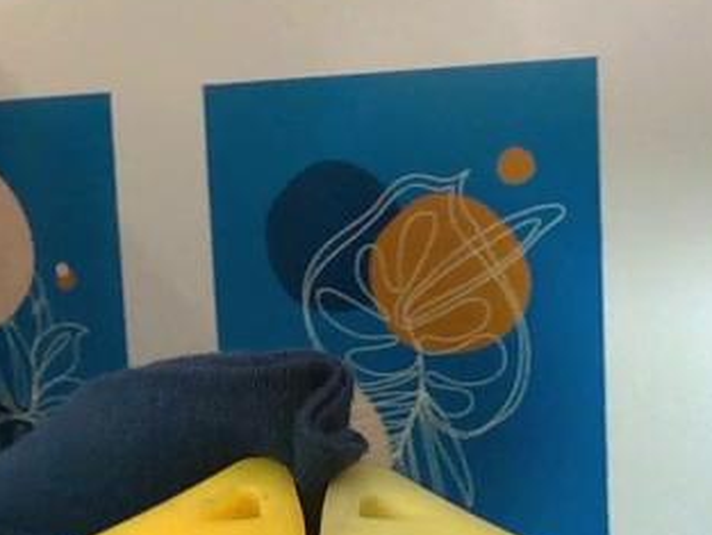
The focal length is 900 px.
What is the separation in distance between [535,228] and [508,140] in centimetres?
8.7

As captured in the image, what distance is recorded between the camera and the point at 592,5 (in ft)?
2.62

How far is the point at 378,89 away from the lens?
34.90 inches

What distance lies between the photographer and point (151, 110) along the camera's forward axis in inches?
38.88

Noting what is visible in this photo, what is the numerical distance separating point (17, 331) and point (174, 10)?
1.513 ft

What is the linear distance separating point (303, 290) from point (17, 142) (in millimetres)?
416

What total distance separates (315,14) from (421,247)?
0.26m

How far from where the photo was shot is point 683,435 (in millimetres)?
839

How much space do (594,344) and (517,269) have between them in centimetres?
9.8

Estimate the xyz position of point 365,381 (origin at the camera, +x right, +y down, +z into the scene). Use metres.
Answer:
(0.008, 0.117, 0.949)

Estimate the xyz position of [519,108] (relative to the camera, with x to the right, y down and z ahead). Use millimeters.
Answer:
(153, -150, 839)

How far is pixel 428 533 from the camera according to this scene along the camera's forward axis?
78 mm

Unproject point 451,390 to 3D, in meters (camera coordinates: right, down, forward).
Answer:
(0.094, 0.121, 0.914)

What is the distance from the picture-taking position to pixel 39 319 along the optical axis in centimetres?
110.2

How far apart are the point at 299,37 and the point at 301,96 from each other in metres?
0.06

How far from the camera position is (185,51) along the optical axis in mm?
958

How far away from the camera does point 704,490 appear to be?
0.84 meters

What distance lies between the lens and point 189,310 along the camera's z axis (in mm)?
1015
